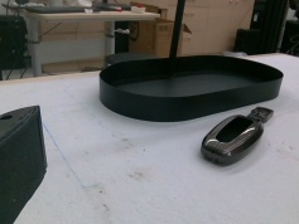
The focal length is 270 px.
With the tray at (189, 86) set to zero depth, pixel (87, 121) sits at -12.9 cm.
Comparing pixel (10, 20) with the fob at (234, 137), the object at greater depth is pixel (10, 20).
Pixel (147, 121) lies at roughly 30.5 cm from the camera.
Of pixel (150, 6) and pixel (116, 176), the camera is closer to pixel (116, 176).
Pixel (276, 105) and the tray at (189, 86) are 12.7 cm apart.
